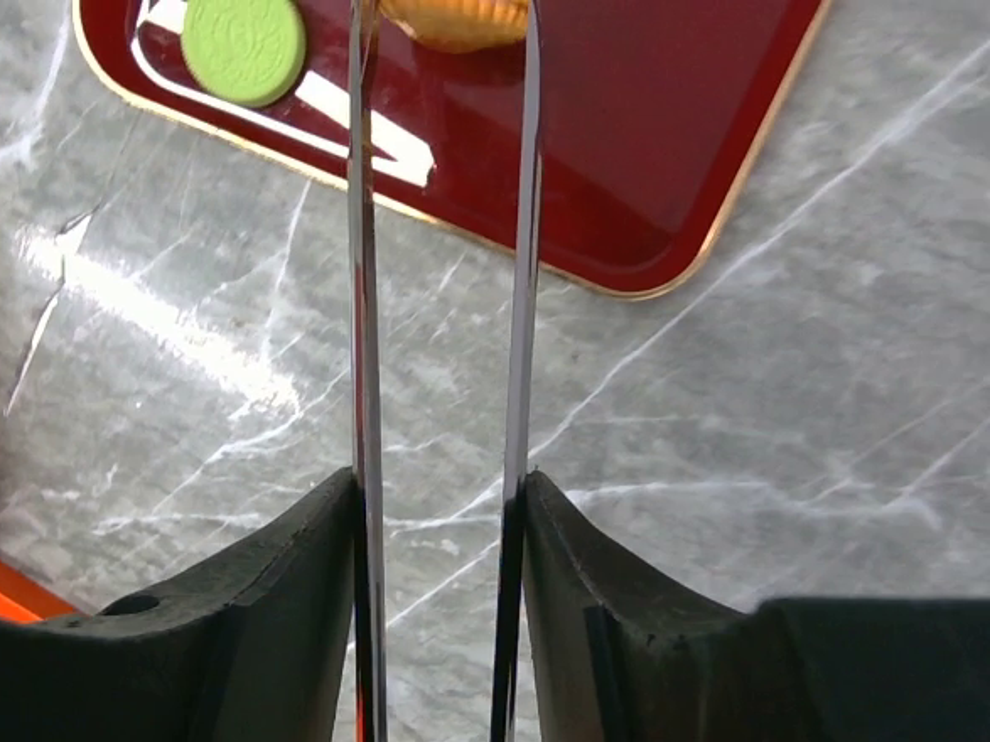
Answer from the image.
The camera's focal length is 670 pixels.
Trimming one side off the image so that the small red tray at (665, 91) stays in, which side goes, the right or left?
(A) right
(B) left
B
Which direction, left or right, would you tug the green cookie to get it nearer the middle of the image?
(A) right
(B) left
A
